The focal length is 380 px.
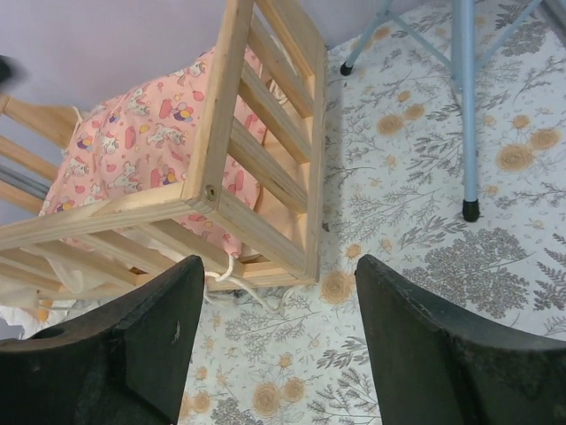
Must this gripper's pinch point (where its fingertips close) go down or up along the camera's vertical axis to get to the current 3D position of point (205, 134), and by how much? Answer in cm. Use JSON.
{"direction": "up", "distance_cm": 8.2}

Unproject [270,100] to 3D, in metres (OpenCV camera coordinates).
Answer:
(-0.014, -0.118, 0.405)

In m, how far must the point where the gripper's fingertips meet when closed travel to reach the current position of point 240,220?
0.182

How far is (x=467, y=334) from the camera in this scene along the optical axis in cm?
7.2

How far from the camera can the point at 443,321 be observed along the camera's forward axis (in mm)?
81

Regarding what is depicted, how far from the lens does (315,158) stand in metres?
0.492

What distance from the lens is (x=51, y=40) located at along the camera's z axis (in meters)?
0.676

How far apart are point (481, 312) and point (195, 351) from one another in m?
0.400

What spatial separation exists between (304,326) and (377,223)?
0.564ft

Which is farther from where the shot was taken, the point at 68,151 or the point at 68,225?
the point at 68,151

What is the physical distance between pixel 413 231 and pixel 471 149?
126 millimetres

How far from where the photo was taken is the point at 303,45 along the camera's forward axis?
1.699 ft

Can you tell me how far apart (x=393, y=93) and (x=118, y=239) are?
467mm

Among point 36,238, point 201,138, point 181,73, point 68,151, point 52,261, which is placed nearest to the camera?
point 201,138

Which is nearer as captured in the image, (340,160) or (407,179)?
(407,179)

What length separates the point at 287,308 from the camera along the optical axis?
1.765 feet

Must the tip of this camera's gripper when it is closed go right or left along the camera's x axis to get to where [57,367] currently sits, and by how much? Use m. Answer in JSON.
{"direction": "left", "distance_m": 0.030}

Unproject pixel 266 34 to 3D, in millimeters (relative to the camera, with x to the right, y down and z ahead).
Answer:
(-19, -201, 432)

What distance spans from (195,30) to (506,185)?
0.567 m

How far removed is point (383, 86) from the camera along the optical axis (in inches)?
24.93

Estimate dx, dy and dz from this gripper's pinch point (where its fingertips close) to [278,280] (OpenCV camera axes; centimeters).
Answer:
(-0.4, 5.8, 29.0)

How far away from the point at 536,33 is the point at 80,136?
74.6cm

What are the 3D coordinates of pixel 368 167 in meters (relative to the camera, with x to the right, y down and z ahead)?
(0.128, -0.067, 0.577)

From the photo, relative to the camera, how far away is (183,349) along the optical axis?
12.0 cm

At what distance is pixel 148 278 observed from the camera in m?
0.507

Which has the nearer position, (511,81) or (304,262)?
(304,262)

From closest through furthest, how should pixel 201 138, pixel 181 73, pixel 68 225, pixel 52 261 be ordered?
pixel 201 138
pixel 68 225
pixel 52 261
pixel 181 73
